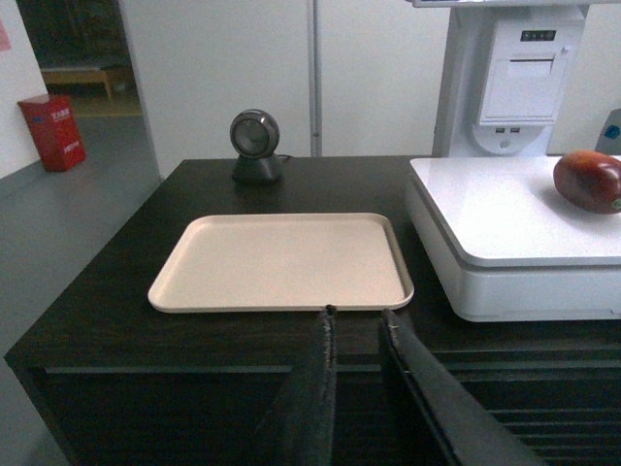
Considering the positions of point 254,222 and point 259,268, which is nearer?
point 259,268

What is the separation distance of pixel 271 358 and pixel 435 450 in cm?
32.4

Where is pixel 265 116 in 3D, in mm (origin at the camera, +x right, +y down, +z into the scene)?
(-100, -227, 716)

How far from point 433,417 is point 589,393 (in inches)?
16.96

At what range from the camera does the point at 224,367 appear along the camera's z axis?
37.8 centimetres

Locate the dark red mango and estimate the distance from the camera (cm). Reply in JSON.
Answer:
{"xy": [590, 182], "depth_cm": 40.0}

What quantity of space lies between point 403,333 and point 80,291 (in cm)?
48.9

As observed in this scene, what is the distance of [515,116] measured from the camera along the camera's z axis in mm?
599

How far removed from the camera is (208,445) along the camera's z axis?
420mm

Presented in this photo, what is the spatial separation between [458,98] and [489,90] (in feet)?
0.190

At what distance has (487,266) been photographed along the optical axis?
1.163ft

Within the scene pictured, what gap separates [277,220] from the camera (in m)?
0.609

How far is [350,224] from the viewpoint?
59.0cm

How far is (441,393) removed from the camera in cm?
6.9

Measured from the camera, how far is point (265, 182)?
0.744 m

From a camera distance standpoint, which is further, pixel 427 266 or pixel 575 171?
pixel 427 266

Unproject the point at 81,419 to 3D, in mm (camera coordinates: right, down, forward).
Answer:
(-258, 194, 418)

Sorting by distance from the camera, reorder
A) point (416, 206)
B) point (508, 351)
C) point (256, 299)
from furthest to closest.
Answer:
point (416, 206) > point (256, 299) > point (508, 351)
